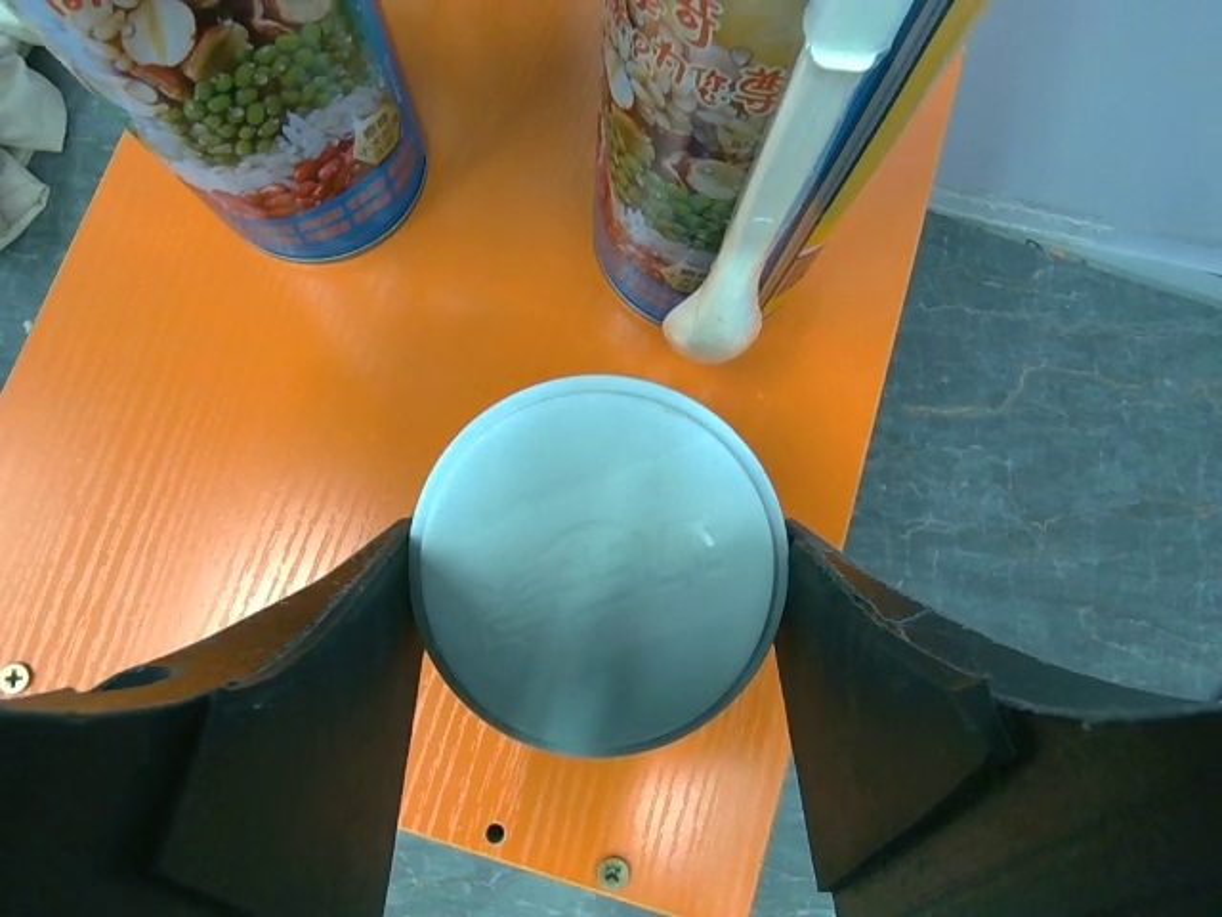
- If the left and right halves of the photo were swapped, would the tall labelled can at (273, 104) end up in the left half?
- no
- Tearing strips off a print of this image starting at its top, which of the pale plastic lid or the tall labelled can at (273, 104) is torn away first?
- the tall labelled can
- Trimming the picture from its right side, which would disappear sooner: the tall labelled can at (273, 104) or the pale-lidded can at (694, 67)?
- the pale-lidded can
